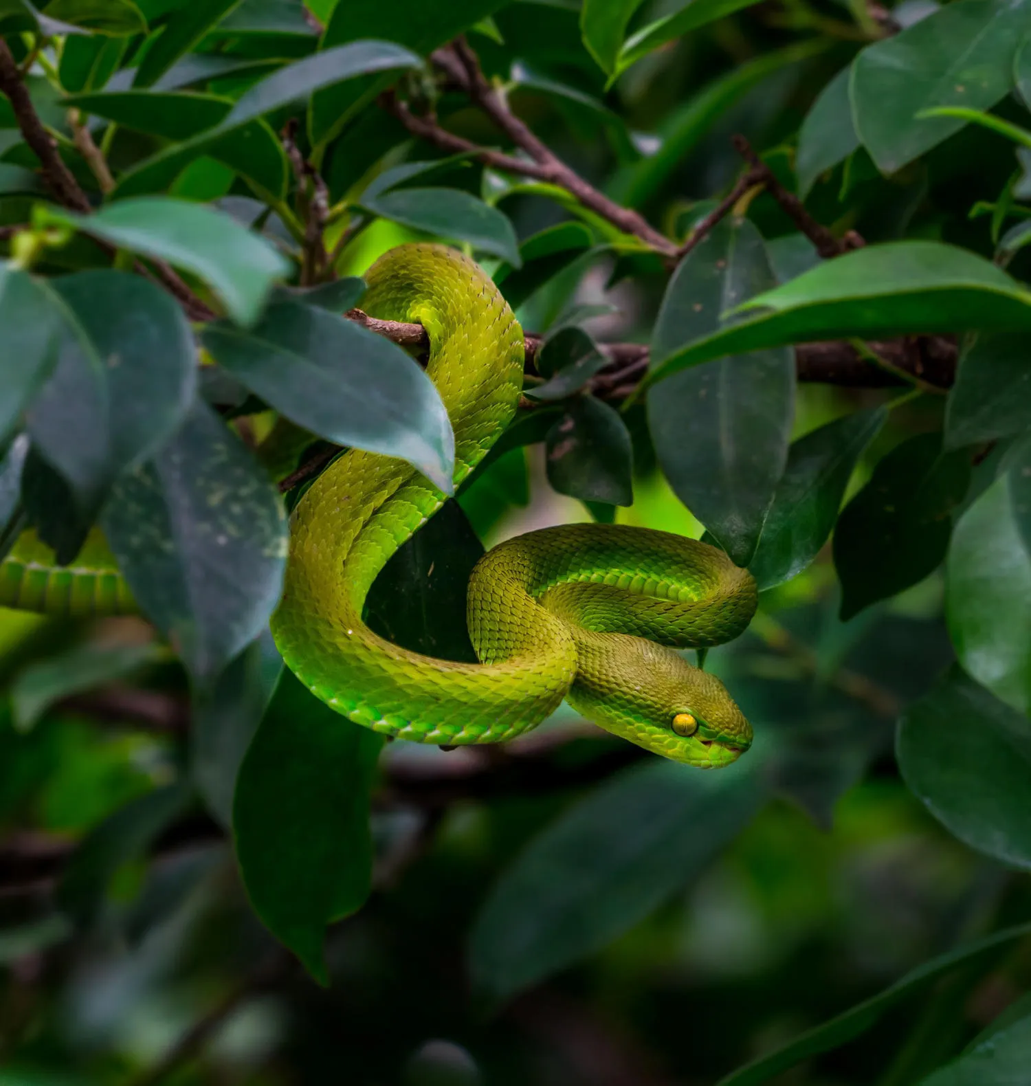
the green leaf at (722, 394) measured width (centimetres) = 3.0
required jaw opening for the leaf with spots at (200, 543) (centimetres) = 2.9
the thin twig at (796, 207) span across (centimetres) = 0.4
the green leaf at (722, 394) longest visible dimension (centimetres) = 7.2
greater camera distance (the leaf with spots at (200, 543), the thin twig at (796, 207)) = thin twig
